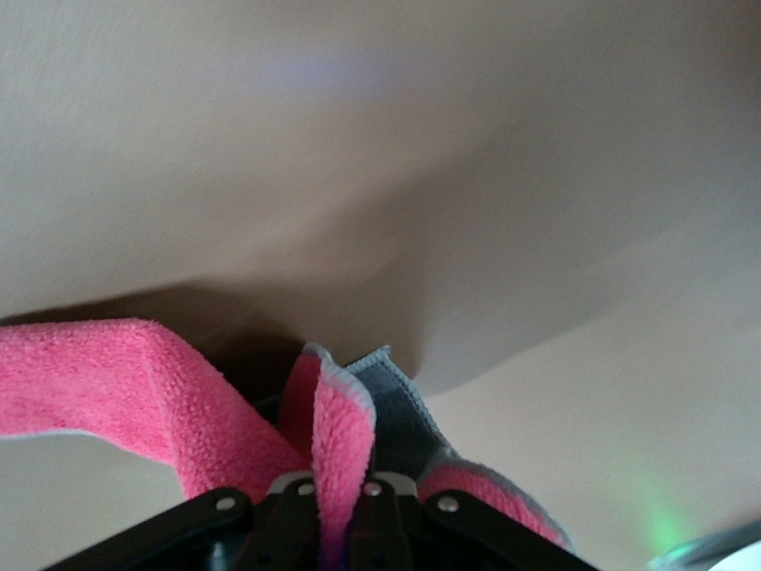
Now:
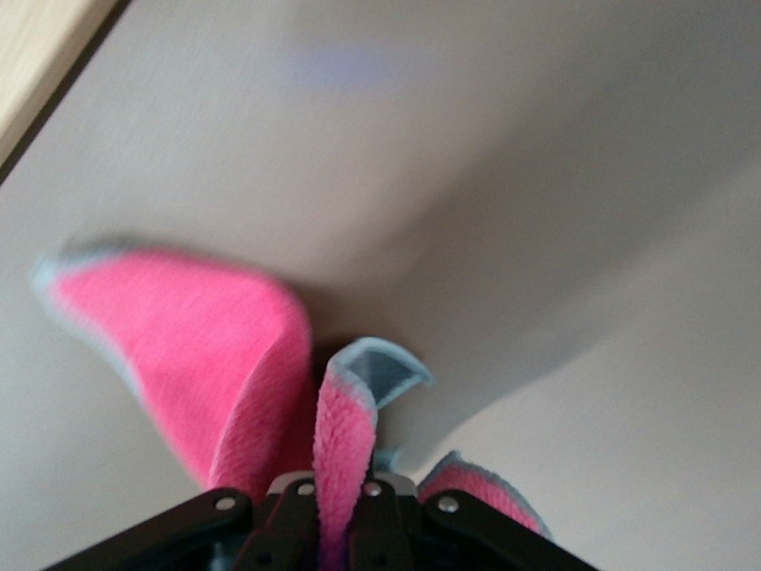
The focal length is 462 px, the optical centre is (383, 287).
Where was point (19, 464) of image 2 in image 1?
out of view
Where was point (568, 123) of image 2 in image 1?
[234, 269]
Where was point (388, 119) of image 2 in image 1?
[43, 243]
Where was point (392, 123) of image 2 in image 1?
[49, 246]
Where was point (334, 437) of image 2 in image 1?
moved
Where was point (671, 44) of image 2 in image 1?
[321, 223]
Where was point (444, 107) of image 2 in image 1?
[103, 241]
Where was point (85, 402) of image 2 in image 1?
out of view
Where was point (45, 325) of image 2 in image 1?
out of view
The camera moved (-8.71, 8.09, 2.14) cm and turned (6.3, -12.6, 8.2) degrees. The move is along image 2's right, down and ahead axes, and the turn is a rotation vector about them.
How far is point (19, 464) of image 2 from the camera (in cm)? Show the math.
Same point in image 1: out of view, so can't triangulate
Depth ≈ 25.2 cm
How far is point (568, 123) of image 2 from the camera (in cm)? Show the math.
Same point in image 1: (234, 269)
Lens distortion: small
Without the rotation = (234, 269) rotated by (-6.3, 12.6, -8.2) degrees = (342, 333)
Disparity in x = 342 - 568 = -226 px
Pixels from centre = 342 - 383 = -41 px
Depth = (focal length · move right - pixels from centre · move ahead) / disparity = (462 · (-8.71) - (-41) · 2.14) / (-226) = (-4024.02 - (-87.74)) / (-226) = -3936.28 / (-226) = 17.4 cm
